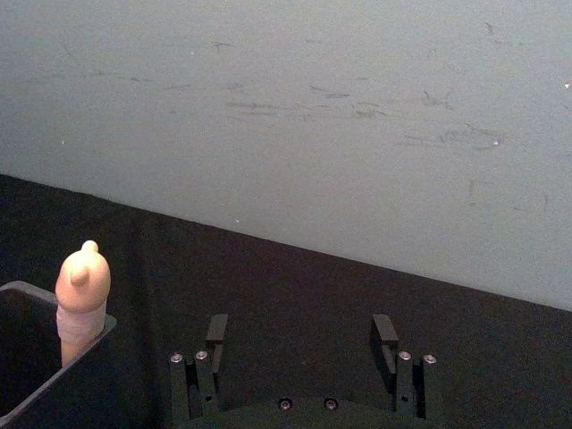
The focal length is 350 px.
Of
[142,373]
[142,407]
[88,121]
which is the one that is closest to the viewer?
[142,407]

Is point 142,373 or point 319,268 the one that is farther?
point 319,268

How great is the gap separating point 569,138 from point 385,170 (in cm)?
15.2

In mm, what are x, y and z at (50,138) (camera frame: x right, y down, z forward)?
(-346, -112, 518)

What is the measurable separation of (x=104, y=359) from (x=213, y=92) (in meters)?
0.320

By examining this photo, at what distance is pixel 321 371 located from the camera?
0.906 ft

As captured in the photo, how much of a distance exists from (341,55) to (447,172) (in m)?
0.150

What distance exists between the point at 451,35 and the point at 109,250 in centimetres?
40.6

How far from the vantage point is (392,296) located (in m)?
0.350

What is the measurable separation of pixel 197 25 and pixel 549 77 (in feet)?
1.069

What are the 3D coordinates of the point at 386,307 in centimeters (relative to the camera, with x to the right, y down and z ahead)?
(9.8, 8.9, 33.5)

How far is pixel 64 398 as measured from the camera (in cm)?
12.0

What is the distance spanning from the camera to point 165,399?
0.252 meters

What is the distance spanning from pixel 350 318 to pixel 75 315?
9.78 inches

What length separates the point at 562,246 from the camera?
1.083 feet

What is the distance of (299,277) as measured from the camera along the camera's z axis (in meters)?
0.371

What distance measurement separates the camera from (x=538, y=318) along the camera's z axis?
1.065 feet

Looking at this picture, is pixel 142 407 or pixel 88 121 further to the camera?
pixel 88 121

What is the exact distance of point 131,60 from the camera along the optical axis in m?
0.410

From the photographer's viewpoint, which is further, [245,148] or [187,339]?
[245,148]

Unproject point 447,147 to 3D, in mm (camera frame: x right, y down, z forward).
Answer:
(153, -64, 329)

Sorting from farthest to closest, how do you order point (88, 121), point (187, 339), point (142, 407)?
1. point (88, 121)
2. point (187, 339)
3. point (142, 407)

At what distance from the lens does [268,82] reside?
364mm
